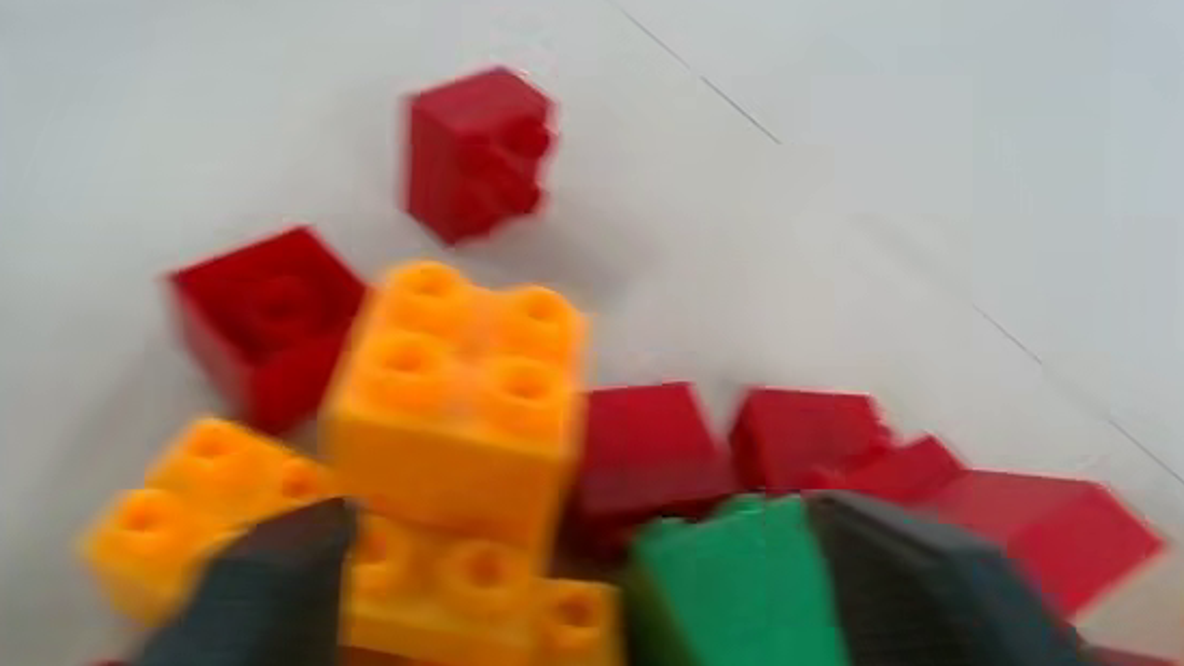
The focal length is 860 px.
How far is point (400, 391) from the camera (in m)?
0.110
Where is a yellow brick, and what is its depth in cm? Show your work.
Location: (451, 417)
Edge pixels: (339, 373), (578, 429)
Apparent size = sqrt((578 - 339)**2 + (429 - 373)**2) = 245 px
Physical size ~ 3.2 cm
Depth = focal length * physical size / apparent size = 860 * 3.2 / 245 = 11.2 cm
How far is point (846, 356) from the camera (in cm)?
20.4
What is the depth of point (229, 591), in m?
0.071
